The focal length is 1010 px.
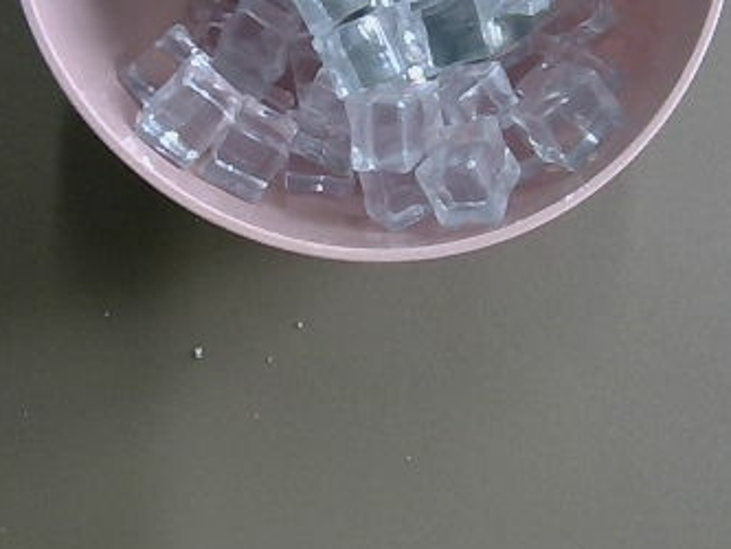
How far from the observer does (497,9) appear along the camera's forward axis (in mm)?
289

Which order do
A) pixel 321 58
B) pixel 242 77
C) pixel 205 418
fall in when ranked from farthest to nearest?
pixel 205 418
pixel 242 77
pixel 321 58

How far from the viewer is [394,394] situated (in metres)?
0.367

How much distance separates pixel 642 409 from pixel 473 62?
153 mm

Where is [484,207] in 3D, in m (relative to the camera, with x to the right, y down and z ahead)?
(0.033, -0.019, 0.284)

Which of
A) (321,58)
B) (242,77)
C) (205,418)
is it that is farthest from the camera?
(205,418)

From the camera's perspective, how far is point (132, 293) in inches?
14.23

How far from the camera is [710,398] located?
37.4 centimetres

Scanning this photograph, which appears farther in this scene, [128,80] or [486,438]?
[486,438]

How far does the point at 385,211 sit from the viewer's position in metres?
0.306

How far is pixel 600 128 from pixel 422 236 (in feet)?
0.198

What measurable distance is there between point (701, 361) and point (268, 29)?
0.649ft

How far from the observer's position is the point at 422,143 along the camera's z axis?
292 mm

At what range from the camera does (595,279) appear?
37.2cm

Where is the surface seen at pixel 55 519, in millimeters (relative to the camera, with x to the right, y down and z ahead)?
(-108, 85, 358)

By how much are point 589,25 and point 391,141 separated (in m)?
0.086

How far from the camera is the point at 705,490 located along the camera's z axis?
37.4 centimetres

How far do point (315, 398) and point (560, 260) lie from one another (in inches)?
4.04

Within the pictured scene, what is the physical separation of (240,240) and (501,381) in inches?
4.22

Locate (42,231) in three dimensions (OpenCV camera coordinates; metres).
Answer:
(-0.114, -0.015, 0.360)

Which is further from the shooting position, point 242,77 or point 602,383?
point 602,383

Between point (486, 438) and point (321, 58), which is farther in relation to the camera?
point (486, 438)

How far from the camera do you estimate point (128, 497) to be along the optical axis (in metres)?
0.360
